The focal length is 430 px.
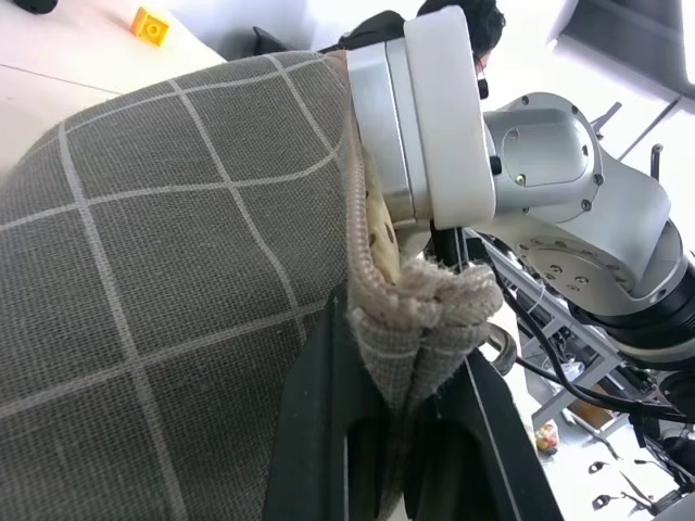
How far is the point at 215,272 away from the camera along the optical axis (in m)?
0.099

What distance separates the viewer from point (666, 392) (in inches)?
10.19

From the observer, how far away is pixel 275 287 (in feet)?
0.329

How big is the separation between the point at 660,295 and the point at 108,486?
0.786 feet

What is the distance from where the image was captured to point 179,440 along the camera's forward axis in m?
0.084

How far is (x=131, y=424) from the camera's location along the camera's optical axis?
0.273ft

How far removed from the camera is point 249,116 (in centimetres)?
13.4

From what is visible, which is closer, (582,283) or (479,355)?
(479,355)

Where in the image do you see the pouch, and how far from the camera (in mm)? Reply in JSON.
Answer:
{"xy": [164, 272], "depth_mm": 96}

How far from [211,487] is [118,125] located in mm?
104

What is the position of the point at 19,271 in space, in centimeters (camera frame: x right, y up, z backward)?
(-7.2, -0.2, -9.3)

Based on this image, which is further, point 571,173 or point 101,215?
point 571,173

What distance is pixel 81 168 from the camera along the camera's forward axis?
0.369 feet

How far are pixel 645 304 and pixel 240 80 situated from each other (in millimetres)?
213

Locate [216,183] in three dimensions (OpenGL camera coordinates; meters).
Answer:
(-0.035, 0.022, -0.117)

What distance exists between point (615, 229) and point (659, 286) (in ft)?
0.173

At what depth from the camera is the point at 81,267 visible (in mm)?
95
